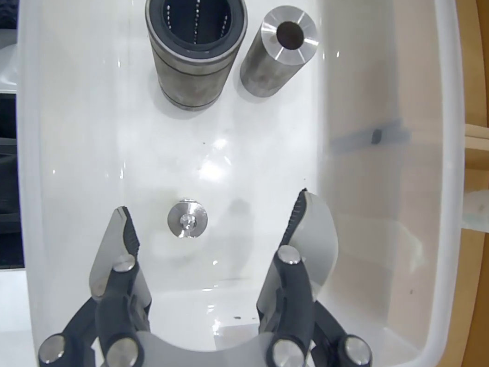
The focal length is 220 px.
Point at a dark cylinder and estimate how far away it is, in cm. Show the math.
Pixel: (195, 11)
Edge pixels: (151, 47), (246, 27)
Apparent size = √((246 − 151)² + (47 − 27)²) = 97 px
Actual size ≈ 4.8 cm
Distance from the camera = focal length × actual size / apparent size = 220 × 4.8 / 97 = 10.9 cm
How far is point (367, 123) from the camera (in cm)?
14.4
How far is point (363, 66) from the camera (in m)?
0.143
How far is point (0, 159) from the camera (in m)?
0.436
